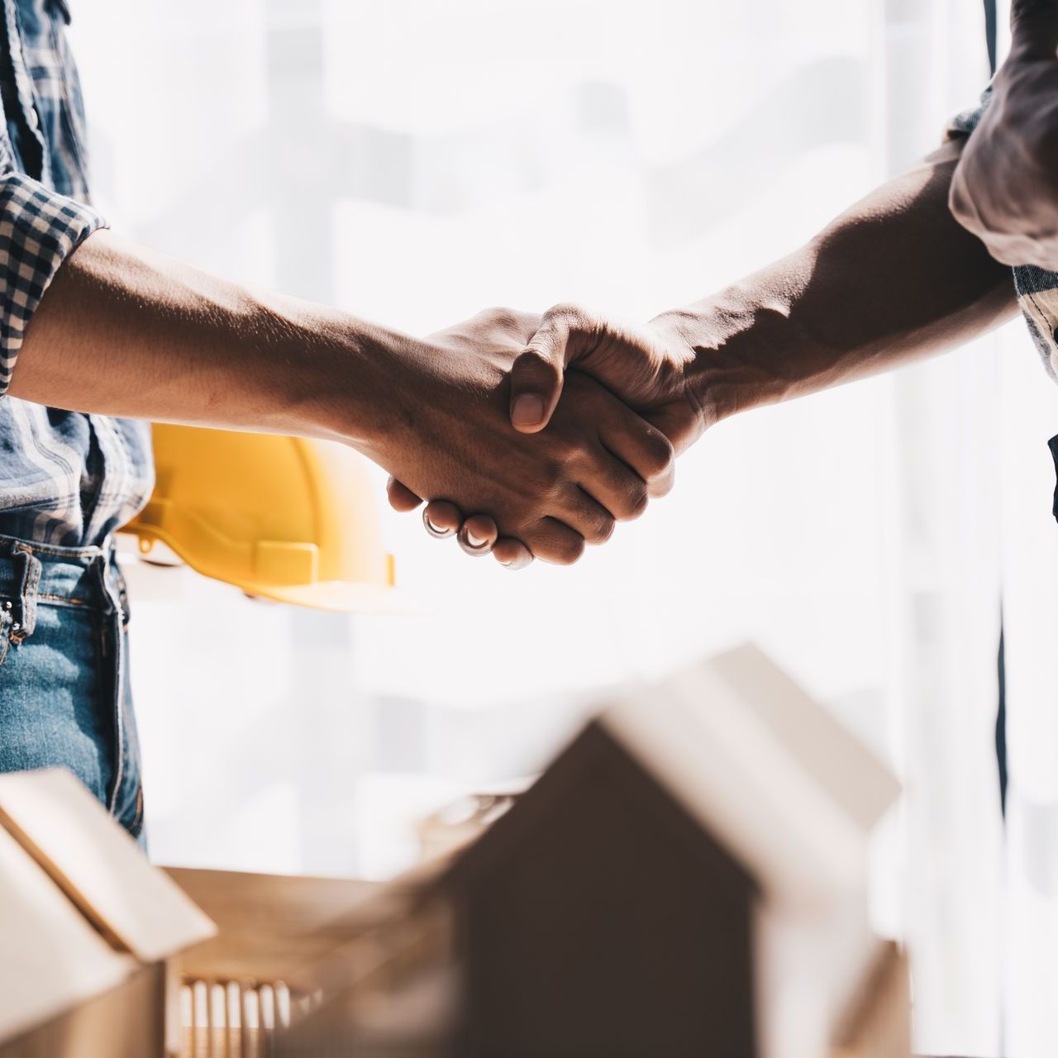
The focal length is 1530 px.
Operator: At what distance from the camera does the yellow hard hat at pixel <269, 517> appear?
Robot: 922 mm, roughly.
